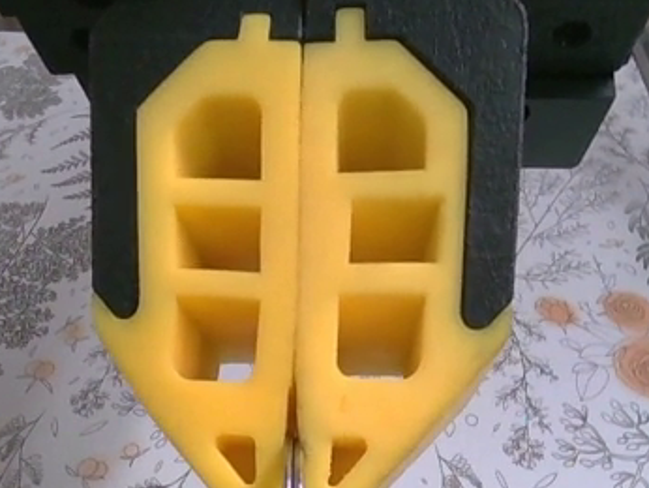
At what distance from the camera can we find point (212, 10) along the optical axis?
0.300 ft

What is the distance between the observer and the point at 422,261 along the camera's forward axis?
0.096 metres

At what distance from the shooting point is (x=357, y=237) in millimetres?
93

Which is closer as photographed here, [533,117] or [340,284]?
[340,284]

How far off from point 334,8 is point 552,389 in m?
0.297

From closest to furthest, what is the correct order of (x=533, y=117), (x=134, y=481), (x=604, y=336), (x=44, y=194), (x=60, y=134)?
(x=533, y=117), (x=134, y=481), (x=604, y=336), (x=44, y=194), (x=60, y=134)

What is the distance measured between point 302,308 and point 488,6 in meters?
0.041

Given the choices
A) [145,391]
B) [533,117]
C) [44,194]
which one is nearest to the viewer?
[145,391]

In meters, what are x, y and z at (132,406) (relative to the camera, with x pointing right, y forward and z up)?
(-0.091, 0.337, -0.077)

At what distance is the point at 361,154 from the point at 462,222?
0.057 ft

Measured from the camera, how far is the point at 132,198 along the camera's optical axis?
88 mm

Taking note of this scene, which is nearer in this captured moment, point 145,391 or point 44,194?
point 145,391

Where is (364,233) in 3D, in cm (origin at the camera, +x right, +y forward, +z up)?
(0.5, 9.2, 0.1)

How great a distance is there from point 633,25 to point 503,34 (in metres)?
0.045

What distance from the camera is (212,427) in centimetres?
8.5

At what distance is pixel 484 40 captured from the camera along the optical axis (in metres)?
0.088

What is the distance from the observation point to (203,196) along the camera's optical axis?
0.088 metres

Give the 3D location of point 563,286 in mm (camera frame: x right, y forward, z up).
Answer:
(130, 407, -24)

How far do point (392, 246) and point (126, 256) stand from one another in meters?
0.033

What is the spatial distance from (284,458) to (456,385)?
22mm

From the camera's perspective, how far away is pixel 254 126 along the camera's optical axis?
92 millimetres

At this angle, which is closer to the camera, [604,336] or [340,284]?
[340,284]

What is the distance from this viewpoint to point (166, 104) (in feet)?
0.293
